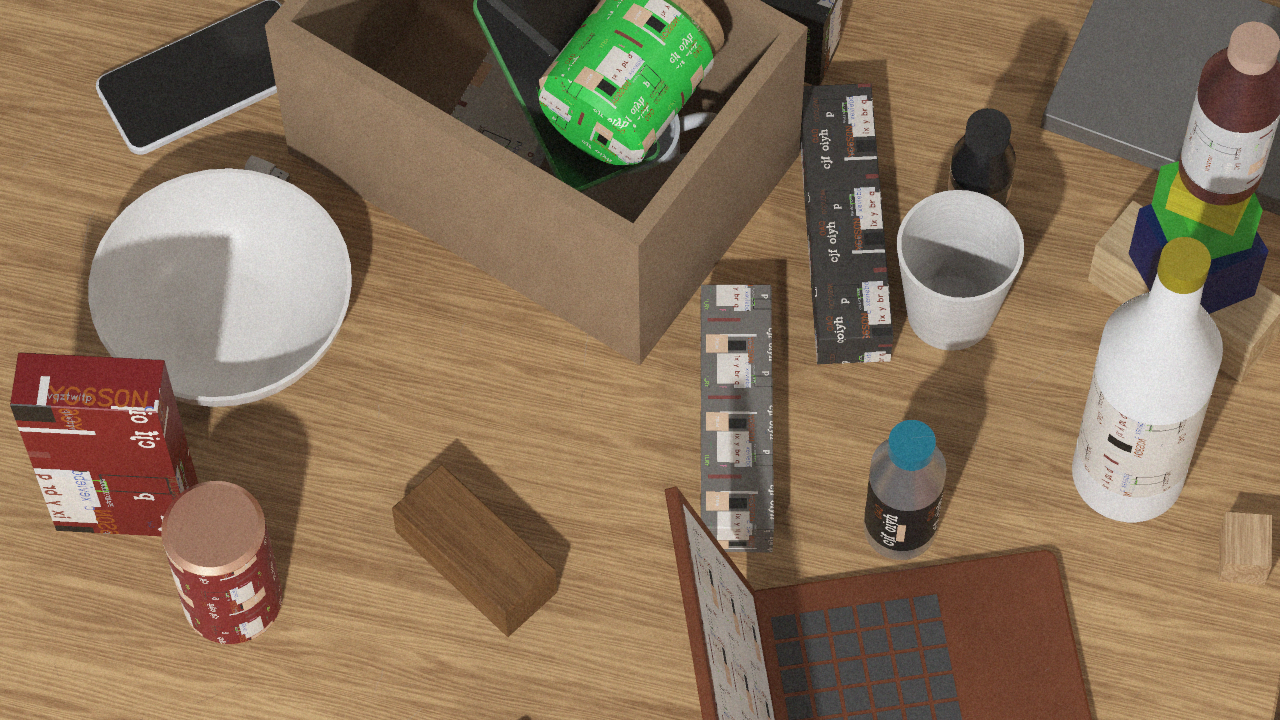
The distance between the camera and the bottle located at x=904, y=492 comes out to 2.32 meters.
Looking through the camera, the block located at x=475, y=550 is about 2.36 meters away.
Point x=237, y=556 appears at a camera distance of 2.27 meters.
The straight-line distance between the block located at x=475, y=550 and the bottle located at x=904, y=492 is 0.28 meters.
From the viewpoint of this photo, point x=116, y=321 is 2.46 meters away.
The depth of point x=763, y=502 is 2.38 meters.
